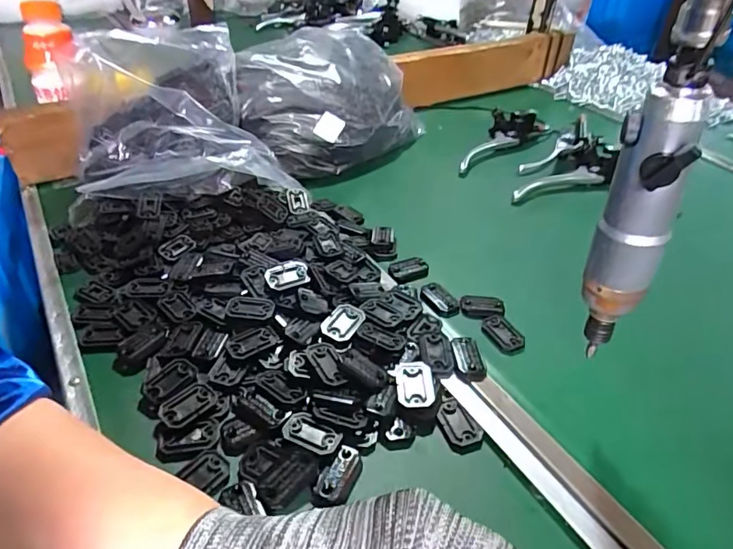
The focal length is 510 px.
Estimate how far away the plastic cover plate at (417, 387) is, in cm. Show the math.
Edges: (415, 361), (415, 408)
Real span ≈ 3.8 cm
Span in the image = 408 - 361 = 47 px
Distance = focal length · real span / span in the image = 510 · 3.8 / 47 = 41.2 cm
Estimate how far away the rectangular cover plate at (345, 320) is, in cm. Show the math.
Edges: (356, 307), (330, 338)
Real span ≈ 3.6 cm
Span in the image = √((356 - 330)² + (338 - 307)²) = 40 px
Distance = focal length · real span / span in the image = 510 · 3.6 / 40 = 45.9 cm
